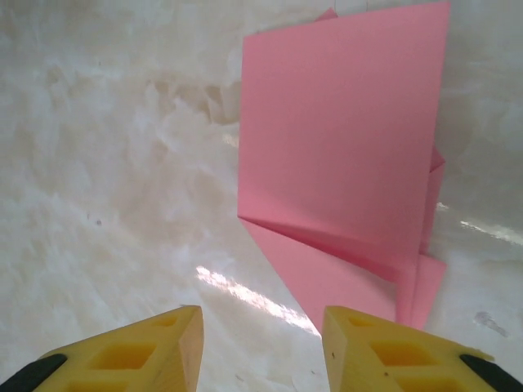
**What's the remaining forward stroke to the paper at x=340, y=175?
[a] 0.129 metres
[b] 0.077 metres**
[b] 0.077 metres

**up or down in the picture so the gripper points at the paper
[a] up
[b] down**
[a] up

**The paper, left of the hand or right of it?
[a] left
[b] right**
[b] right

